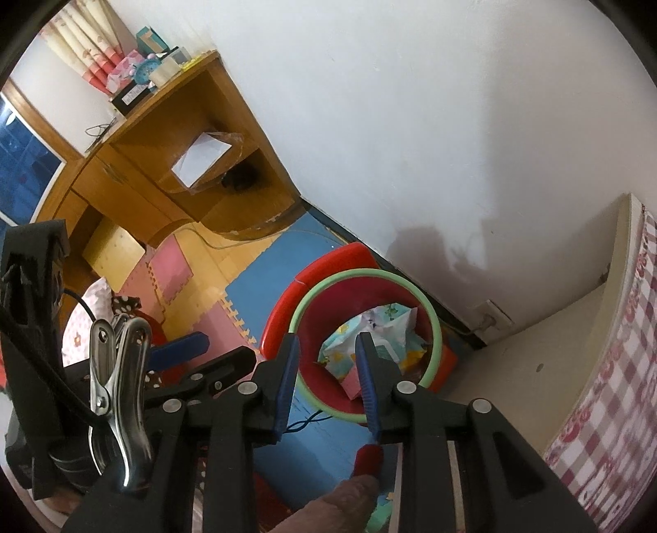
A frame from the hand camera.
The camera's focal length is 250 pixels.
Query: depth of the wooden cabinet @ 172,171 relative to point 473,115, how much more
Use inches. Round it.
Result: 27 inches
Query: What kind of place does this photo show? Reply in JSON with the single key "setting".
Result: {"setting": "a room in a home"}
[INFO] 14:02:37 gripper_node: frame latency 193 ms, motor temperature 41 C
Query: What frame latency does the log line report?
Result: The log line reports a frame latency of 193 ms.
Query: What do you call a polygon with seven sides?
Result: A heptagon
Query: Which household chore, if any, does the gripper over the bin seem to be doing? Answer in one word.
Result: Tidying
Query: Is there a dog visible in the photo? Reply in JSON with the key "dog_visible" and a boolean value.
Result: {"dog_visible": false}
